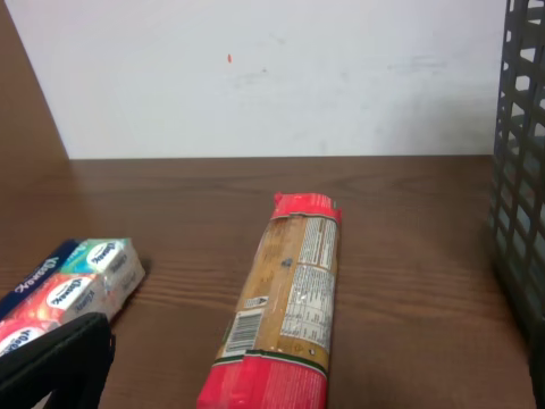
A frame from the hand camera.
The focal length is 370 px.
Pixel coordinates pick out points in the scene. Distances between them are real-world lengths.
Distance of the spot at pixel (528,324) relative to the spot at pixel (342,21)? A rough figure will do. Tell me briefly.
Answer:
Best guess: 17 inches.
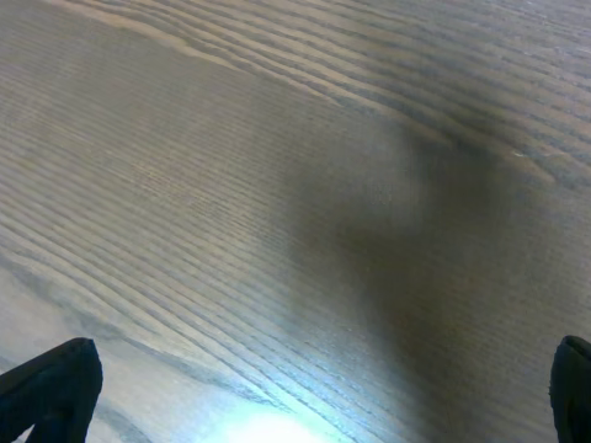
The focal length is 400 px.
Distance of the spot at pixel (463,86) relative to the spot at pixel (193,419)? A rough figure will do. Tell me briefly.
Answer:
Best guess: 10 inches.
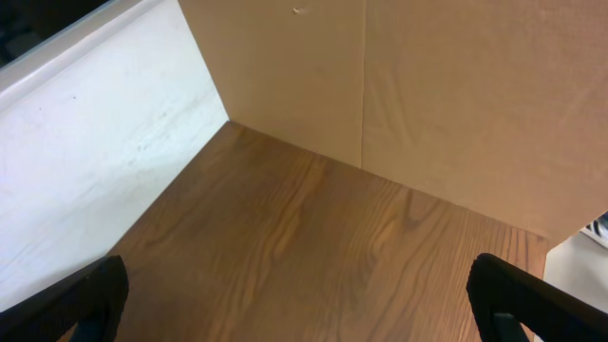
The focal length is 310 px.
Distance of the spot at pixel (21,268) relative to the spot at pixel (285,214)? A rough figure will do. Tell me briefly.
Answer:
Best guess: 20 inches.
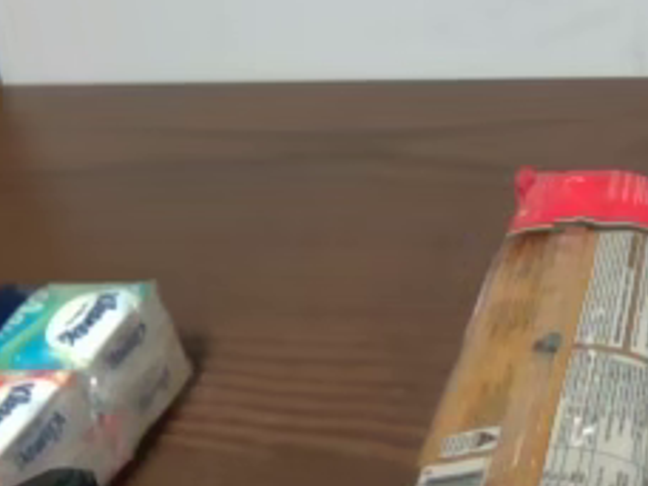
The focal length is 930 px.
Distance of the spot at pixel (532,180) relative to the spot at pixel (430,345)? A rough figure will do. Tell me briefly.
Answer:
Best guess: 4 inches.
